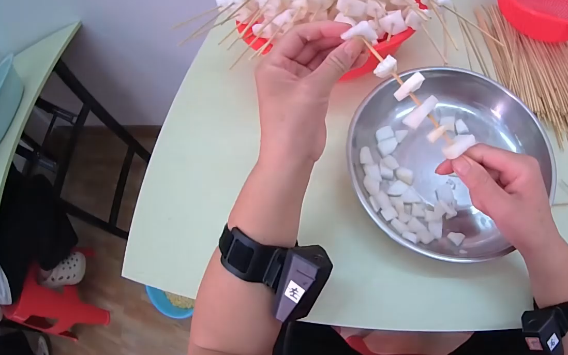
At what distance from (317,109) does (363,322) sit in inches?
8.68

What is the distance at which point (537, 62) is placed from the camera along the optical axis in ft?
1.153

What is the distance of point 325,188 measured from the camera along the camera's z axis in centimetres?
37.4

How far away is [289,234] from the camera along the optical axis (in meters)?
0.270

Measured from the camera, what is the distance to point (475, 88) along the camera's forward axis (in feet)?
0.975

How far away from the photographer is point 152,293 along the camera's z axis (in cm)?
95.9

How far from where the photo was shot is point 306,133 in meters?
0.235

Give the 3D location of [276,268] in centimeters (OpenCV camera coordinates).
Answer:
(-0.8, 7.3, 25.4)

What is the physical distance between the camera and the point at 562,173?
0.984 feet

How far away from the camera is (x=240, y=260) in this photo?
0.252 meters

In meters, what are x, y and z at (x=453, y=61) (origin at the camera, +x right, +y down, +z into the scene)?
(0.248, -0.182, 0.414)

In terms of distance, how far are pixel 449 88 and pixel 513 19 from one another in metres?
0.237

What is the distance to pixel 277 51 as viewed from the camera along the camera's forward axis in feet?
0.782

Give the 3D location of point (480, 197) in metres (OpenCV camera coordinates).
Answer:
(0.151, 0.016, 0.214)
